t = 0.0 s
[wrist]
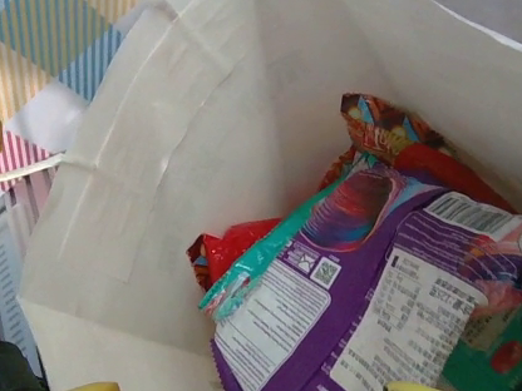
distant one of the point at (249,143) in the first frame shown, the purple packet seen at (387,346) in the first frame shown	point at (249,143) in the first frame shown
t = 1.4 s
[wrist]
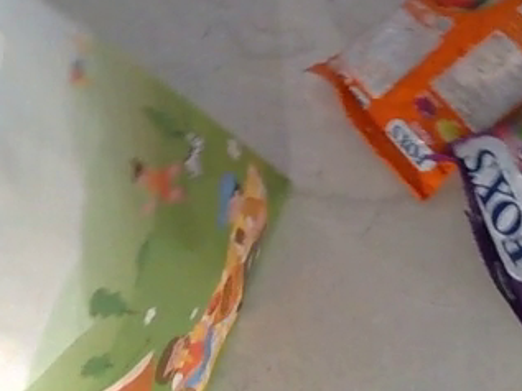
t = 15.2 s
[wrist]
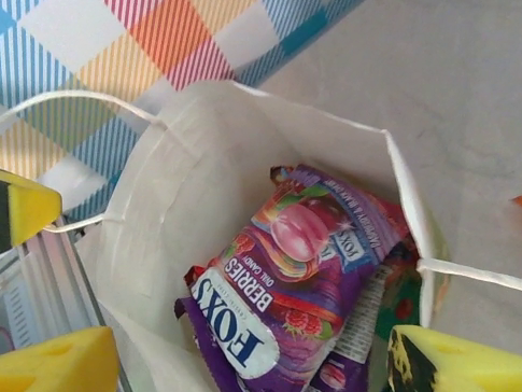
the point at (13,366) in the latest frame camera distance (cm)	7.1
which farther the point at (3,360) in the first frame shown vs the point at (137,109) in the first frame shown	point at (3,360) in the first frame shown
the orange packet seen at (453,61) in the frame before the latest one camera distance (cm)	42.4
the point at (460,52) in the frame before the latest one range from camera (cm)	42.4
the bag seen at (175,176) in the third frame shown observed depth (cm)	31.1
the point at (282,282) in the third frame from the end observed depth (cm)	23.7
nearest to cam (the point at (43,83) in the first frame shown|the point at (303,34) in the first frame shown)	point at (303,34) in the first frame shown
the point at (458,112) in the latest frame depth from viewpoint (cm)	48.7
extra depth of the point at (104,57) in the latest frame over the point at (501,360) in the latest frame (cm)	44.9
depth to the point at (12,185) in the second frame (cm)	23.3
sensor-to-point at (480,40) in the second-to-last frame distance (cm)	42.2
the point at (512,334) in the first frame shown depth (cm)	16.6
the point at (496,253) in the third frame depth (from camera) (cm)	41.1
